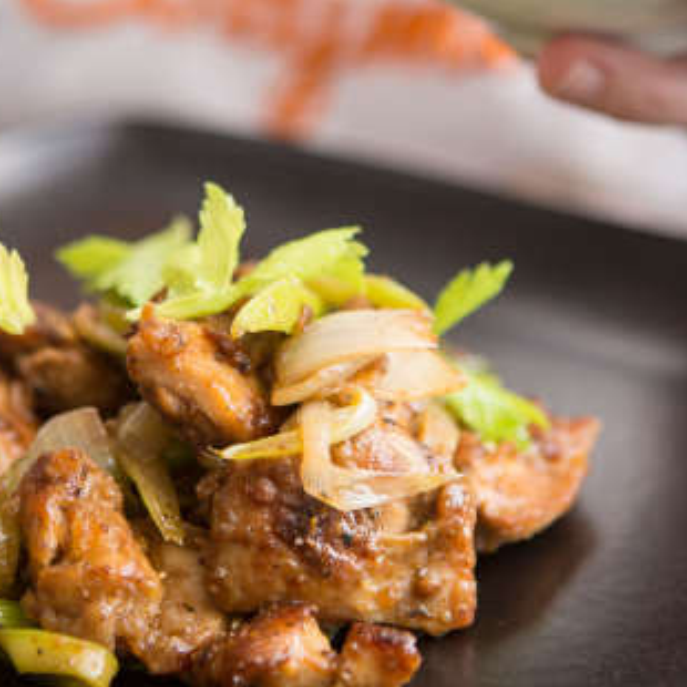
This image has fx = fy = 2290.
Tell me the distance from the viewpoint to the cooked chicken piece near column 340, row 550. In mm, please. Leave out the unit. -> 393
How far off is the point at column 240, row 311 from whoever took this picture? In mm, please. Leave out the unit. -> 405
Would you say the point at column 333, row 204 is behind the sliced onion near column 293, row 435, depth-wise, from the camera's view? (yes/no) -> Yes.
how far away is the point at column 216, row 548 from the camera in this shot
In mm, please. Leave out the unit. -> 398
What's the range from the camera to the point at column 657, row 548? In mm, please. Leave out the unit. -> 424
Tell me how far it is between the sliced onion near column 293, row 435 and the cooked chicken piece near column 340, row 550. In mm, please. Leave out the unit. -> 21
